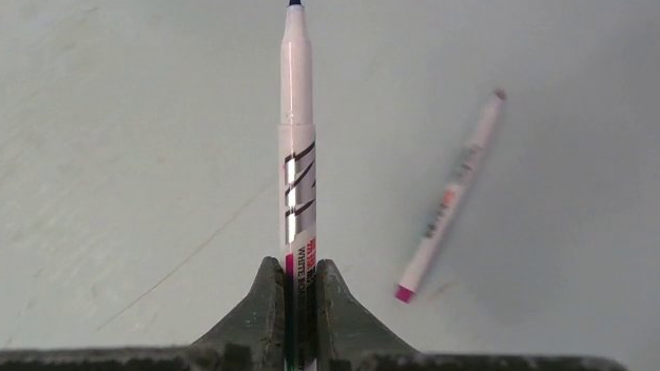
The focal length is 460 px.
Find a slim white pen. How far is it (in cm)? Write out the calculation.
Pixel: (476, 147)
Opposite edges: (402, 300), (503, 92)
Span in the image = √((503 − 402)² + (300 − 92)²) = 231 px
Physical span ≈ 13.5 cm
Distance = focal length × physical span ÷ span in the image = 460 × 13.5 ÷ 231 = 26.9 cm
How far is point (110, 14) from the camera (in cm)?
27.0
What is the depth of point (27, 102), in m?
0.269
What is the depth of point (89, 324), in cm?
26.2
